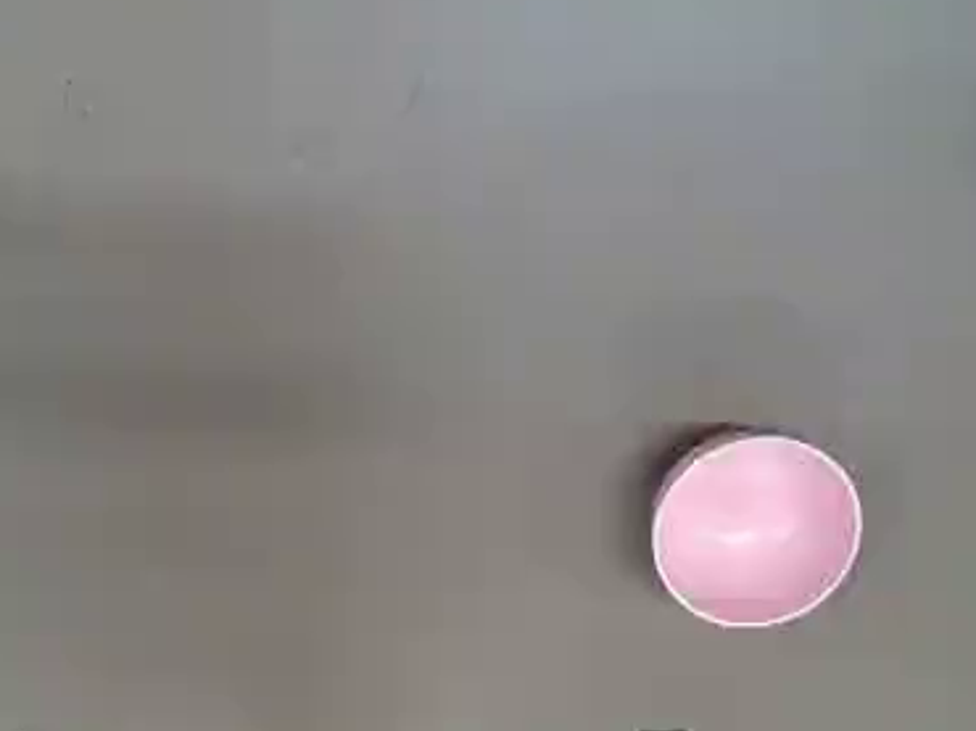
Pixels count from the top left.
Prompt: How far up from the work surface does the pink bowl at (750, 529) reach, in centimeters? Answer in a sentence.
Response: It stands 2.5 cm high.

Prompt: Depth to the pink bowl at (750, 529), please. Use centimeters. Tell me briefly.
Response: About 63.5 cm from the camera.

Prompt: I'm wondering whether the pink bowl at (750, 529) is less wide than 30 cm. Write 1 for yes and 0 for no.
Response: 1

